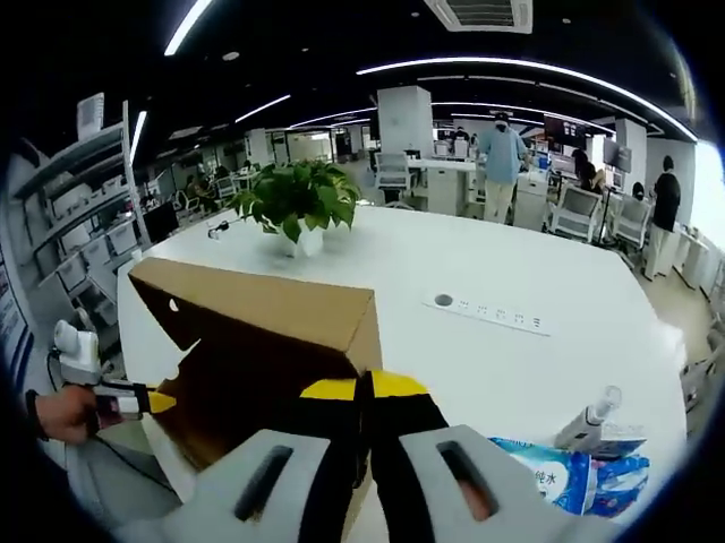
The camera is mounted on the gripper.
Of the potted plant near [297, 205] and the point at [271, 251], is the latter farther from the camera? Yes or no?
Yes
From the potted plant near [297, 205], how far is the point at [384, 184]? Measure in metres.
2.88 m
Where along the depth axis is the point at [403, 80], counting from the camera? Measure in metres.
4.11 m
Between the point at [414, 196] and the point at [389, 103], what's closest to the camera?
The point at [414, 196]
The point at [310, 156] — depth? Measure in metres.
5.88 m
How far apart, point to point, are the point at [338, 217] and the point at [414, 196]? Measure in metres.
3.12 m
